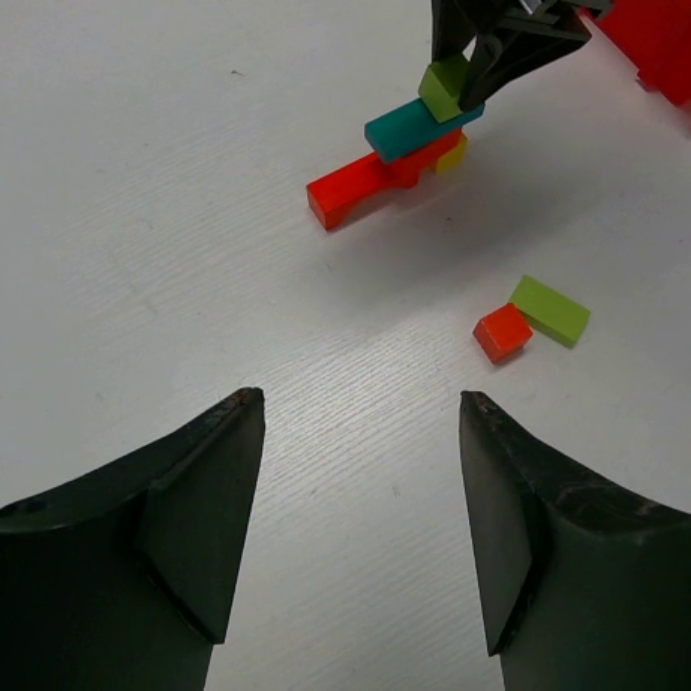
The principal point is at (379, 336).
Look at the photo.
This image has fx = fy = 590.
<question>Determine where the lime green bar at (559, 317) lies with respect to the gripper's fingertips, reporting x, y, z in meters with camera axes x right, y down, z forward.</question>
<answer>[0.121, -0.030, 0.229]</answer>
